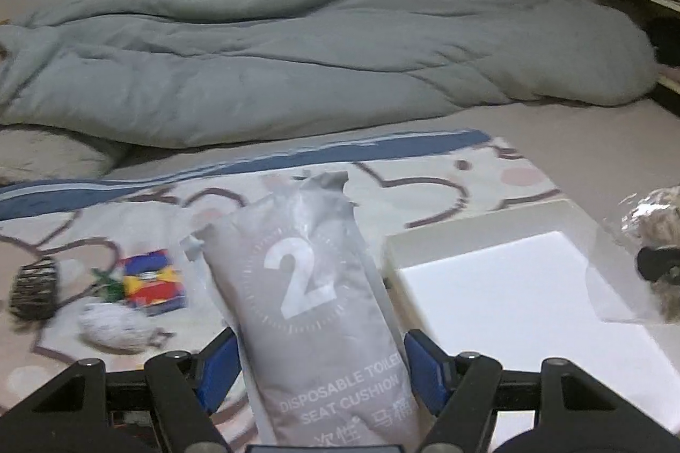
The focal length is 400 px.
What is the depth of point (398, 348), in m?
0.132
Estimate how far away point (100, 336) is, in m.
0.349
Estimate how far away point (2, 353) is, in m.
0.337
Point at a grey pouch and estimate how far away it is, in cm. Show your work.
Position in the image: (311, 315)
Edges: (243, 355), (390, 304)
Apparent size = √((390 − 243)² + (355 − 304)²) = 156 px
Real size ≈ 5.4 cm
Depth = focal length × real size ÷ apparent size = 400 × 5.4 ÷ 156 = 13.8 cm
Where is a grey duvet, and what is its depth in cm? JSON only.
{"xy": [156, 67], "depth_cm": 65.4}
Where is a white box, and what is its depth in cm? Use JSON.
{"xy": [496, 283], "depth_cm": 41.8}
